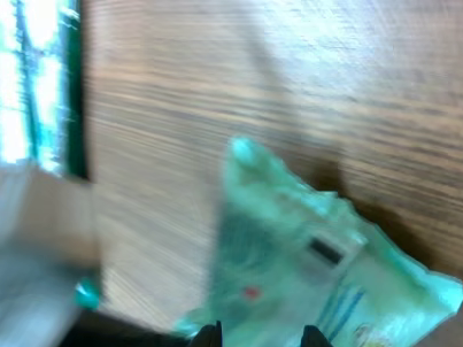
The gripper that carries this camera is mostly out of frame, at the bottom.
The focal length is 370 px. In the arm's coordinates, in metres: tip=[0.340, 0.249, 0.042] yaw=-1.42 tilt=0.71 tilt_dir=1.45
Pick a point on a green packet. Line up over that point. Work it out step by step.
Green packet: pixel (311, 269)
Spot straight below the gripper: (320, 299)
Error right in the picture ≈ -0.004 m
Error up in the picture ≈ 0.009 m
Picture right, in the arm's axes = (cos(yaw), sin(yaw)) = (cos(-1.42), sin(-1.42)) = (0.150, -0.989)
Picture up, in the arm's axes = (-sin(yaw), cos(yaw)) = (0.989, 0.150)
Move = error right × picture right + error up × picture up = -0.004 × (0.150, -0.989) + 0.009 × (0.989, 0.150) = (0.008, 0.005) m
New position = tip + move = (0.340, 0.249) + (0.008, 0.005) = (0.348, 0.254) m
Length of the move = √(0.008² + 0.005²) = 0.009 m
Lined up before moving (within 0.02 m)? 0.009 < 0.02, so yes
